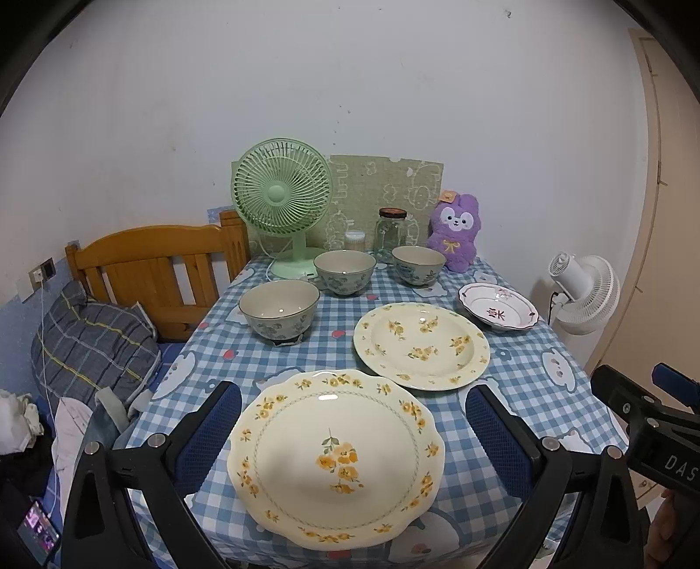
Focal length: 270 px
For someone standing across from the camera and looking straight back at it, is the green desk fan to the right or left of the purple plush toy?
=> right
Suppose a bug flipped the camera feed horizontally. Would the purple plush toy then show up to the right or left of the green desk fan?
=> left
